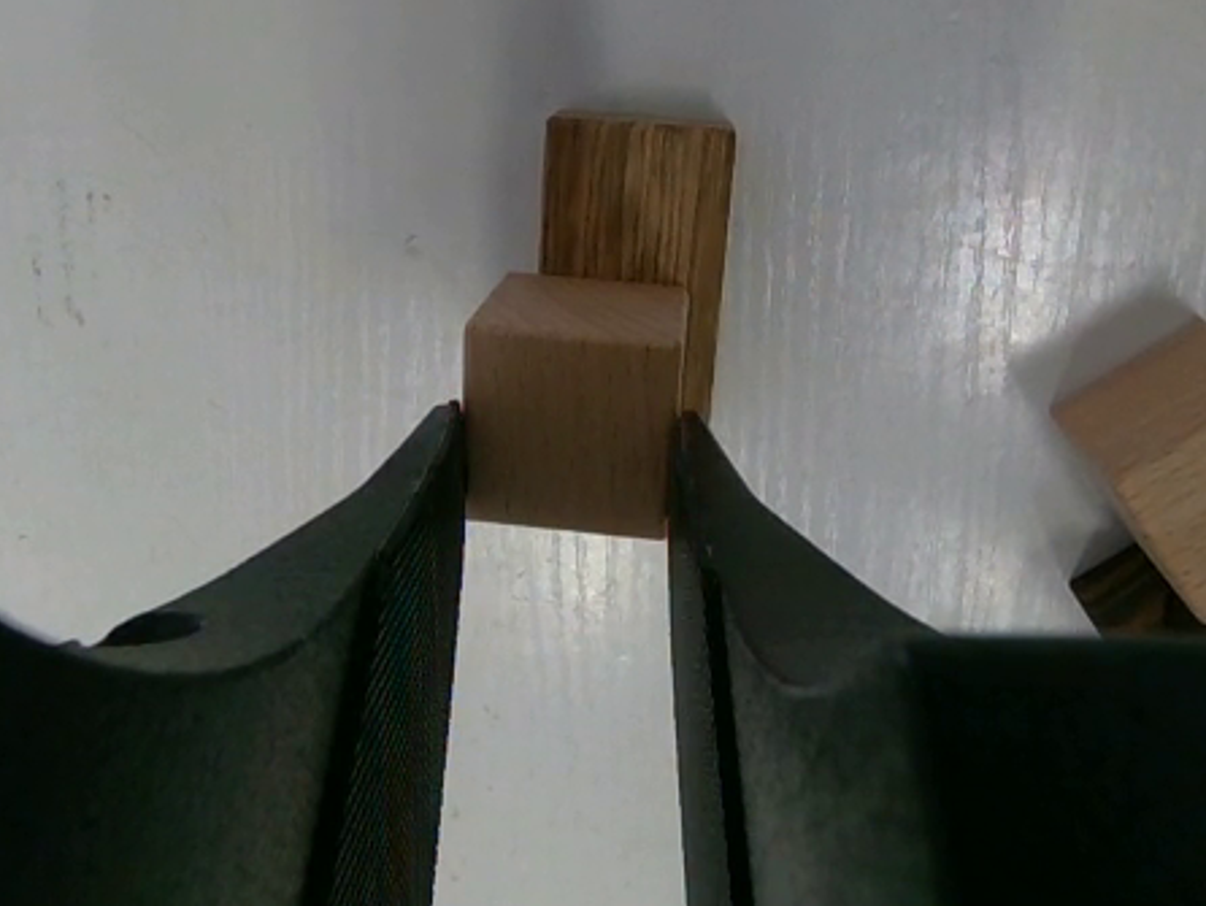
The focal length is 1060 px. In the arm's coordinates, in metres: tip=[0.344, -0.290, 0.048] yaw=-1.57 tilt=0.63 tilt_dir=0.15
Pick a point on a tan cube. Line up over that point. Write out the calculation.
Tan cube: pixel (571, 358)
Where the gripper would land: (570, 429)
Error right in the picture ≈ 0.000 m
Error up in the picture ≈ 0.012 m
Picture right, in the arm's axes = (cos(yaw), sin(yaw)) = (cos(-1.57), sin(-1.57)) = (0.001, -1.000)
Picture up, in the arm's axes = (-sin(yaw), cos(yaw)) = (1.000, 0.001)
Move = error right × picture right + error up × picture up = 0.000 × (0.001, -1.000) + 0.012 × (1.000, 0.001) = (0.012, 0.000) m
Goal = tip + move = (0.344, -0.290) + (0.012, 0.000) = (0.356, -0.290) m
Distance to move = √(0.012² + 0.000²) = 0.012 m
Lined up before moving (within 0.02 m)? 0.012 < 0.02, so yes
